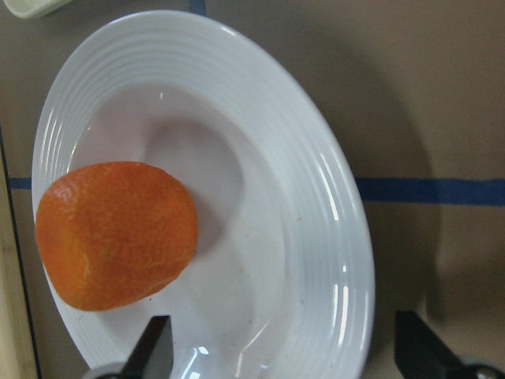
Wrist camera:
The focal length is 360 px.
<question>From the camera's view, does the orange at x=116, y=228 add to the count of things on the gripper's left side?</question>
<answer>yes</answer>
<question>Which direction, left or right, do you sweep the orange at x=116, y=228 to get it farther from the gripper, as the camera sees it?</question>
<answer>left</answer>
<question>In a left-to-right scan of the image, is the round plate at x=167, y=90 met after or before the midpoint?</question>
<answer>before</answer>
